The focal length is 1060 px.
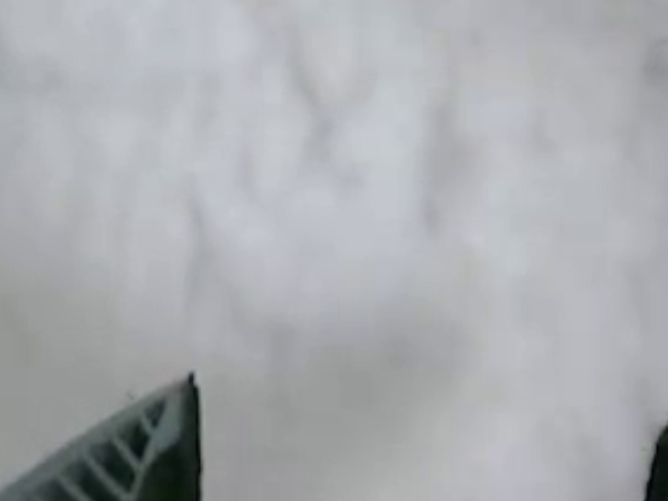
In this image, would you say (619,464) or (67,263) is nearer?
(619,464)

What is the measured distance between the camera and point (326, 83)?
18.4cm

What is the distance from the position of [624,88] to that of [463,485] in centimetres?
6.8

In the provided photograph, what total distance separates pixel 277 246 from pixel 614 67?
0.204ft

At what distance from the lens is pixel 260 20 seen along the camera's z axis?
18.8 centimetres

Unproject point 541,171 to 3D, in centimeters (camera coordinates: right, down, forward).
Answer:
(3.3, -1.3, 17.4)

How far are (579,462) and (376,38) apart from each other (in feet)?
0.251

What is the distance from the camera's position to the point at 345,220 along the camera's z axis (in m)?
0.179

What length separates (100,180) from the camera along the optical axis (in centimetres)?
18.9

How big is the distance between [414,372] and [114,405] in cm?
5.1

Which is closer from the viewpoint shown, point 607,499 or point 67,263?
point 607,499

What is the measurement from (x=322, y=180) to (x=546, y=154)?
0.037 meters

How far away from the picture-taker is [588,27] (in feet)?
0.580

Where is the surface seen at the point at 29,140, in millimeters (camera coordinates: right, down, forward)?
(-56, -20, 193)

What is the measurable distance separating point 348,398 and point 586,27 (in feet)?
0.236

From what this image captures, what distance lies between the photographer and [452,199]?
0.176 m

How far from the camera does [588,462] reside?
16.5 cm

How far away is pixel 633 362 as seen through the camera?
166 mm

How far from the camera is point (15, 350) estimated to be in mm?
186

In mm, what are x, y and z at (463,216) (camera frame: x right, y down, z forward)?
(21, -6, 175)
